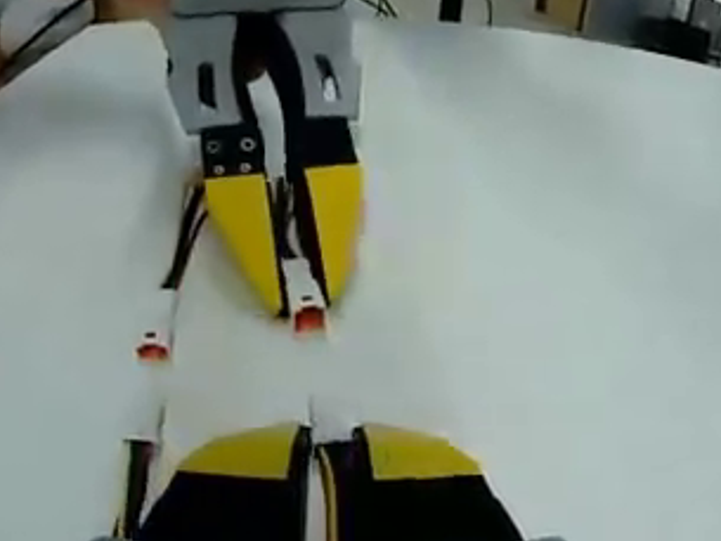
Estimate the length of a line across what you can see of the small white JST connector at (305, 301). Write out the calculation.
Actual size: about 2.5 cm
Edge pixels: (298, 259), (311, 331)
Size in the image = sqrt((311 - 298)^2 + (331 - 259)^2) = 73 px
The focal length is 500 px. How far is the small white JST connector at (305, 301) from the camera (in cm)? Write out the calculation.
Distance from the camera = focal length * actual size / size in the image = 500 * 2.5 / 73 = 17.1 cm
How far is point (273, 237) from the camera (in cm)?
16.5
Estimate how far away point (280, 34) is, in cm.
20.5
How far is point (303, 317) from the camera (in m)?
0.161
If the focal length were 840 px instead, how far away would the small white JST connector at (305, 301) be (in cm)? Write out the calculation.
Distance from the camera = focal length * actual size / size in the image = 840 * 2.5 / 73 = 28.8 cm
